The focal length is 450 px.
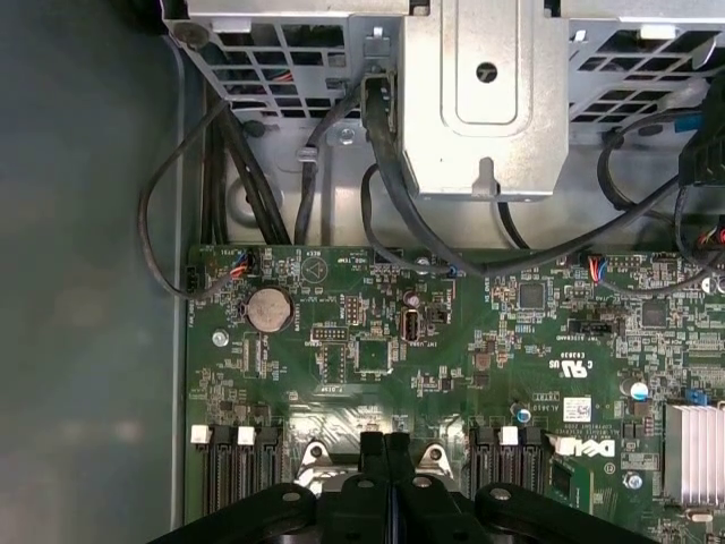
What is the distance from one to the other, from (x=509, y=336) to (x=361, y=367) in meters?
0.071

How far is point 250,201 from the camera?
221mm

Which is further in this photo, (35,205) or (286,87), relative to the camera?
(286,87)

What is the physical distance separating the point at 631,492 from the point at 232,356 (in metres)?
0.198

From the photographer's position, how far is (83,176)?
0.136m

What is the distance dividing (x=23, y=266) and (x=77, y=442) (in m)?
0.059

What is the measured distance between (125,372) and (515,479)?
17.1 centimetres

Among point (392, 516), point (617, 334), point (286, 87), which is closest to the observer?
point (392, 516)

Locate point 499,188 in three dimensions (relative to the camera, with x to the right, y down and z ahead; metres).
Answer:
(0.041, -0.026, 0.131)

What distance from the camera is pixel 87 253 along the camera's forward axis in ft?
0.455

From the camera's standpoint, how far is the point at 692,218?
0.217 metres

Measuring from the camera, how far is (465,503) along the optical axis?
0.108 meters

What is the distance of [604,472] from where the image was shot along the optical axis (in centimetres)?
20.9

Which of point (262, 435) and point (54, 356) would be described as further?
point (262, 435)

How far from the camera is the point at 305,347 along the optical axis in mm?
212

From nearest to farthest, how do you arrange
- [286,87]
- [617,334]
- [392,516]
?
[392,516], [286,87], [617,334]

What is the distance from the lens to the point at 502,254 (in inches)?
8.29

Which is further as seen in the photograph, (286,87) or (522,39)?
(286,87)

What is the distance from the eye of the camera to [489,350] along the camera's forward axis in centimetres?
21.0

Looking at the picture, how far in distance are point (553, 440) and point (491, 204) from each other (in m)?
0.114

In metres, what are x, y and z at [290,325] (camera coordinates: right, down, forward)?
(-0.033, 0.023, 0.212)

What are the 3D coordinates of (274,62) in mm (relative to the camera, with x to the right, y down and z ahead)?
(-31, -78, 164)

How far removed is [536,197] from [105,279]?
5.54 inches
